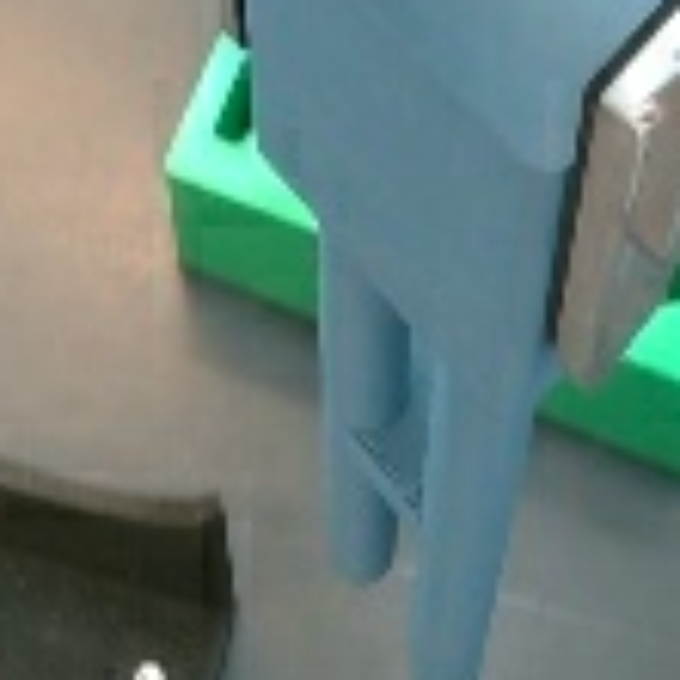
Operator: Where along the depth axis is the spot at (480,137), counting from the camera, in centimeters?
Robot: 12.1
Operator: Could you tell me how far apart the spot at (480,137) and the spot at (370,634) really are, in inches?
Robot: 10.2
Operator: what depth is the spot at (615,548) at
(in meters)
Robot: 0.374
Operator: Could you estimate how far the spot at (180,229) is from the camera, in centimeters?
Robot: 40.2
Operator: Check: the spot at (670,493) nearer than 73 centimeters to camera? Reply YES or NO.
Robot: YES
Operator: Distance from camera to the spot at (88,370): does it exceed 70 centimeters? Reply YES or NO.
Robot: NO
